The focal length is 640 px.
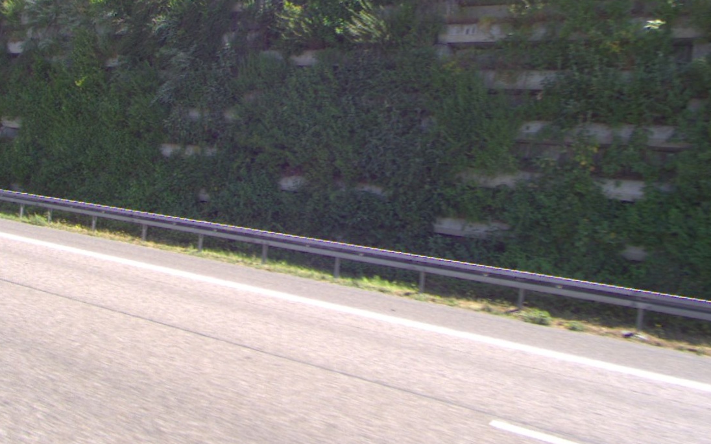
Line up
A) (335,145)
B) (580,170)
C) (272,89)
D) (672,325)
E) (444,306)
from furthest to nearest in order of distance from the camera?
(272,89)
(335,145)
(580,170)
(672,325)
(444,306)

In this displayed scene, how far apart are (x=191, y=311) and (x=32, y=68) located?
66.6 ft

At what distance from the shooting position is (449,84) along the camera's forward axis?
16961 millimetres

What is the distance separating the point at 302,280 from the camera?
1332cm

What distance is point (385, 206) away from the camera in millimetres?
16802

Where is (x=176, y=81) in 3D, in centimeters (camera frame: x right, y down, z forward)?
(-608, -460, 2112)

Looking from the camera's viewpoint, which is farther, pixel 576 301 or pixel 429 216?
pixel 429 216

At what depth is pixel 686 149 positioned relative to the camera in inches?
581

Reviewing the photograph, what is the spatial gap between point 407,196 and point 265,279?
5.43 metres

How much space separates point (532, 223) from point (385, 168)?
3908 millimetres

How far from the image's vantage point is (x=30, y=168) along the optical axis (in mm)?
22900

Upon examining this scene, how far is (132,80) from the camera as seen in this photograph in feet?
70.7

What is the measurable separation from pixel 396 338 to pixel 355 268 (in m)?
7.63

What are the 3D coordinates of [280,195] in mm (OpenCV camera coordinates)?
(-2184, -734, 18277)

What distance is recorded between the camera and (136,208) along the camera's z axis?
20050mm

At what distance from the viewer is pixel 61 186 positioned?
2190 cm

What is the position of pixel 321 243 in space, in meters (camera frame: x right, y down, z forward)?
(-0.78, 0.45, 14.22)

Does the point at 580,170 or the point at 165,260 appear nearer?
the point at 165,260

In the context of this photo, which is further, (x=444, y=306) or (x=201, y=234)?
(x=201, y=234)

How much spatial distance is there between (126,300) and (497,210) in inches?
416

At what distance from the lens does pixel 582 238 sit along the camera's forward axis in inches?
574

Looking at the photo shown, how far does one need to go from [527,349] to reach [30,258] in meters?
8.35

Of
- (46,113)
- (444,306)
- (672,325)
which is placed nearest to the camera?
(444,306)
